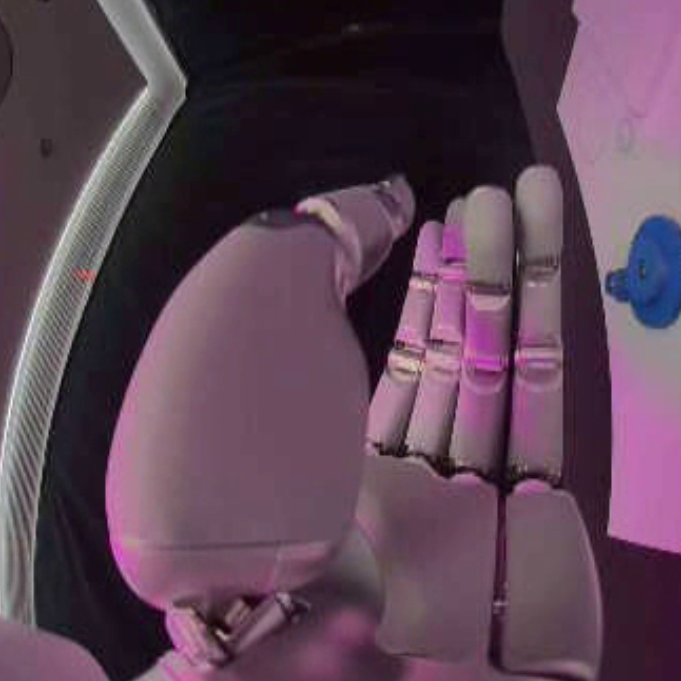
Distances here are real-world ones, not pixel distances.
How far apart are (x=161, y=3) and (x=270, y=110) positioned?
870 mm

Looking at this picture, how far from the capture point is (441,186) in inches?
25.89

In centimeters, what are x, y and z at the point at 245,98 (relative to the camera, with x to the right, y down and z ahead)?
(-42.3, -82.8, 99.9)

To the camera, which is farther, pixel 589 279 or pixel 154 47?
pixel 154 47

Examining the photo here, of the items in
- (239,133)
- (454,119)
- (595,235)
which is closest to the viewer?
(595,235)

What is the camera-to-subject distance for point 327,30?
0.89 m

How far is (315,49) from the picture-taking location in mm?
940

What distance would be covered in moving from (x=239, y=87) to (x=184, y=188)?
0.48 m

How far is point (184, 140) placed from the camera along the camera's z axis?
3.497ft

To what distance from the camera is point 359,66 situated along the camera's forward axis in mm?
842

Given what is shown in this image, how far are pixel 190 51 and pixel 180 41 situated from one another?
0.08m

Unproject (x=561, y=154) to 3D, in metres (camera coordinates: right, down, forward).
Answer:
(0.292, -0.182, 0.266)

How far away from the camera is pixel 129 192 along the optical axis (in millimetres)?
1079

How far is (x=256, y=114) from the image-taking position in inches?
37.09

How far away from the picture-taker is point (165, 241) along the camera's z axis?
92.0cm

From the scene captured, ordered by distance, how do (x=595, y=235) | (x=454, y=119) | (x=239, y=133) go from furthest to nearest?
(x=239, y=133) > (x=454, y=119) > (x=595, y=235)

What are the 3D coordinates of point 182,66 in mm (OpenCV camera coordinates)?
(-916, -1196, 1132)

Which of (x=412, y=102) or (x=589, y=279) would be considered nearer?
(x=589, y=279)

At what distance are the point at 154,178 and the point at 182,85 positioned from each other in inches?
23.31

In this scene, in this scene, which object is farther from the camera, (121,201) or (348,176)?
(121,201)

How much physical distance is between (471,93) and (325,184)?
20.61 inches

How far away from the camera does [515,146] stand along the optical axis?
61.1cm

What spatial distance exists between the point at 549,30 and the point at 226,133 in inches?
44.11
